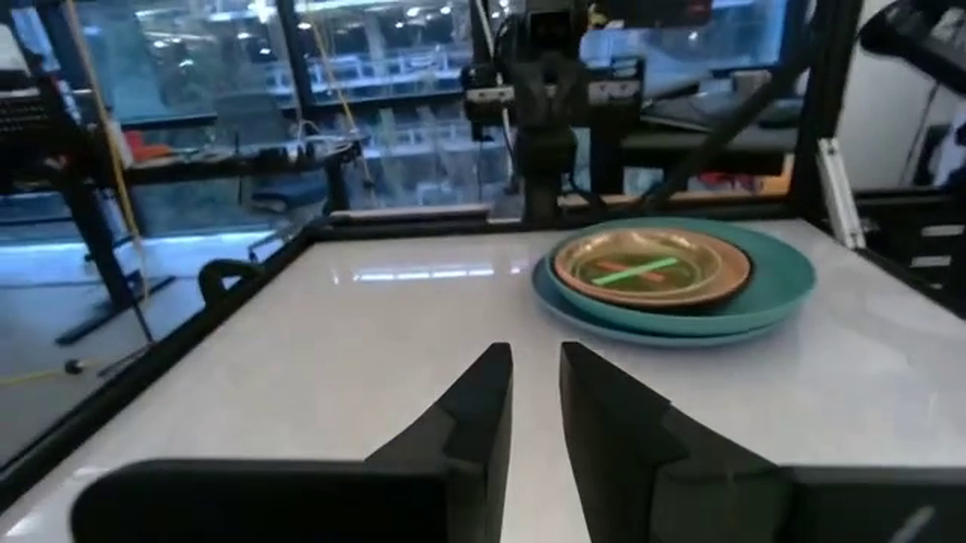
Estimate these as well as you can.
Suppose the planner flips the frame vertically. Which side, right or left, holds the large teal-green plate near (779, 287)?
Options: right | left
Answer: right
A person stands in front of the camera, facing it. Which of their hands, left or right, is farther from the large teal-green plate near (779, 287)?
Options: right | left
Answer: right
